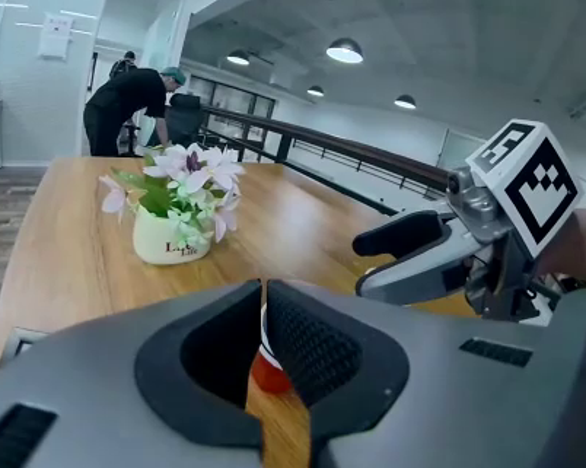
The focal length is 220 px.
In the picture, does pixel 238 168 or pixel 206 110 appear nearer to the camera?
pixel 238 168

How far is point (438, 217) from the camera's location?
20.3 centimetres

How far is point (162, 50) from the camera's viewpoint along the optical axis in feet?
6.293

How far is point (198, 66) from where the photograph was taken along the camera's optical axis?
4009 mm

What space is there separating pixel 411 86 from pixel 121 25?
651.9 centimetres

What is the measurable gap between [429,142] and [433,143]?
0.116 m

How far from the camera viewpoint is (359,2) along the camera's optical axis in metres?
2.187

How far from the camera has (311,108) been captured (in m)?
5.292

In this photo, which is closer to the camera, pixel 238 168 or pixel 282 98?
pixel 238 168

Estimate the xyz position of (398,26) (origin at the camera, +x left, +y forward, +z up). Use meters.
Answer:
(-2.004, 2.572, 3.355)

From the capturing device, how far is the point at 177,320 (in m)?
0.071

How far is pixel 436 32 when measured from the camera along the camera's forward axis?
2404 mm

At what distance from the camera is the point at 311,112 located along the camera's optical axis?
210.61 inches

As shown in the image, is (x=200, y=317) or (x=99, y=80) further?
(x=99, y=80)

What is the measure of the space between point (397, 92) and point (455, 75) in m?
1.407

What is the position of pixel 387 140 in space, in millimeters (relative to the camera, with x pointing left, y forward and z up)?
(-2492, 5167, 2277)

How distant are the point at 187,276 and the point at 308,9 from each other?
15.042ft
